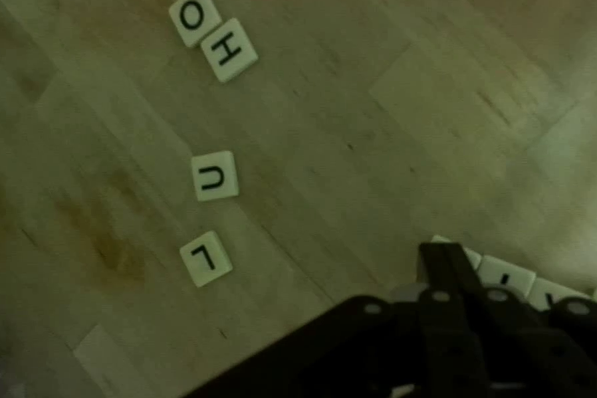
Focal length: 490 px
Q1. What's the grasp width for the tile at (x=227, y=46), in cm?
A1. 2.0 cm.

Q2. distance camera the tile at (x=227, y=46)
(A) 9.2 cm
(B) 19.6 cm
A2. (B) 19.6 cm

